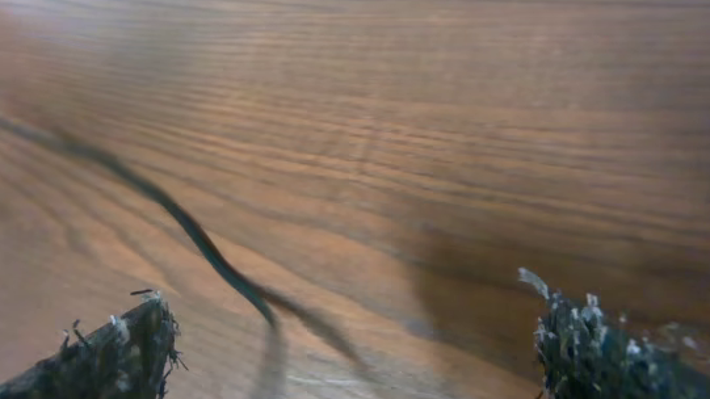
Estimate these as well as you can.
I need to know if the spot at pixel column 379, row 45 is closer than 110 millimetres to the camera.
No

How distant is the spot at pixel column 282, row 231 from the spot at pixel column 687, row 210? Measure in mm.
167 millimetres

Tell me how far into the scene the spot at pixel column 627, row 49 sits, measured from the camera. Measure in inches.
7.5 inches

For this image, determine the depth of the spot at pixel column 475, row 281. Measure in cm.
17.3 centimetres

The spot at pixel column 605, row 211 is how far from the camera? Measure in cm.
16.7 centimetres

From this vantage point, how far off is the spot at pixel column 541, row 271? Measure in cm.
16.6 centimetres

